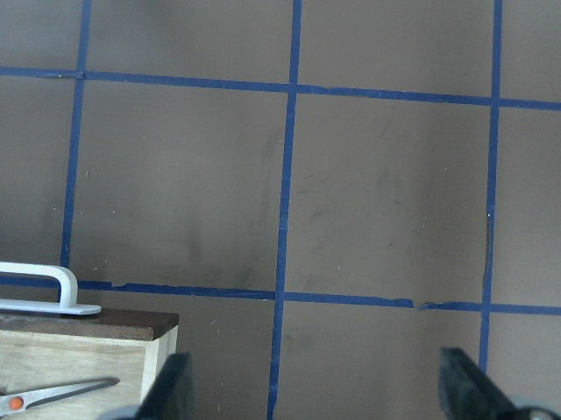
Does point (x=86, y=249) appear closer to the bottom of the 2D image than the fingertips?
no
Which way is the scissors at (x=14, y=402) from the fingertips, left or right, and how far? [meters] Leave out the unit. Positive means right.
-0.232
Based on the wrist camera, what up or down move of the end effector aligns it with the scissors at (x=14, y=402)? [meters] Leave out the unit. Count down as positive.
+0.116
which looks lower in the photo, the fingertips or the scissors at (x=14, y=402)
the scissors at (x=14, y=402)
